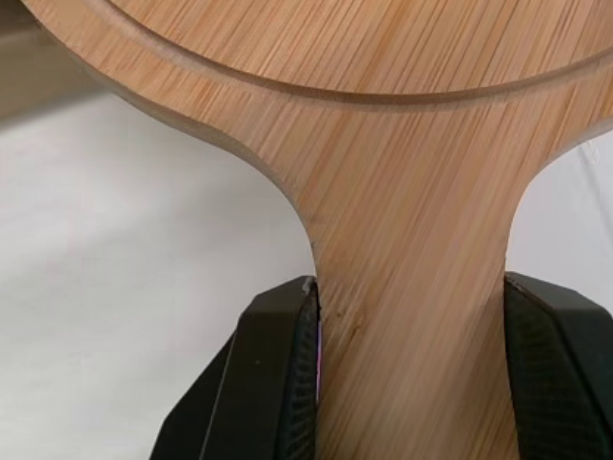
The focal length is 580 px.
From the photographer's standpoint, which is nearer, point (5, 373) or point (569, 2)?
point (569, 2)

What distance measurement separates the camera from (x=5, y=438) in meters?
0.173

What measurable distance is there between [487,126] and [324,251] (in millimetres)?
37

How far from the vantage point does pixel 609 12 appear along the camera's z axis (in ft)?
0.349

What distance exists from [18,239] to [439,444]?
14.3 centimetres

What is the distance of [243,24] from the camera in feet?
0.369

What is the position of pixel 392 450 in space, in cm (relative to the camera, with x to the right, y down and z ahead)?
(1.3, 3.3, 8.6)

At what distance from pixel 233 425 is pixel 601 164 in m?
0.263

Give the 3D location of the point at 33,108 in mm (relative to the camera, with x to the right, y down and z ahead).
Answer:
(-81, -36, 180)

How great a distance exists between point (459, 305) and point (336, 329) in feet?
0.066

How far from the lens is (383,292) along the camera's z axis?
9.3 centimetres

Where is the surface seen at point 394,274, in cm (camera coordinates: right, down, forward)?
(1.4, 0.7, 9.4)

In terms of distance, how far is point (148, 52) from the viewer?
113mm

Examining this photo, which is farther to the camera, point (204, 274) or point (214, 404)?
point (204, 274)

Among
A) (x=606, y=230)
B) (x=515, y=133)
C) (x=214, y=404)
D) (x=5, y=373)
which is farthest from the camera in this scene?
(x=606, y=230)

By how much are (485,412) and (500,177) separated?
0.039 metres

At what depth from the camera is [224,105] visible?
108 mm

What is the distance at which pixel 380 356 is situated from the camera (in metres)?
0.090

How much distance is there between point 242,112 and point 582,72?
64 millimetres

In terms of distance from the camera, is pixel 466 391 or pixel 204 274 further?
pixel 204 274

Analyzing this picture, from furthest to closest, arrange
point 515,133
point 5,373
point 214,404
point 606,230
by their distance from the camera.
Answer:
point 606,230 → point 5,373 → point 515,133 → point 214,404

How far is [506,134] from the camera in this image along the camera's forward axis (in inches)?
3.93

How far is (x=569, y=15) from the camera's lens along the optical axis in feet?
0.349
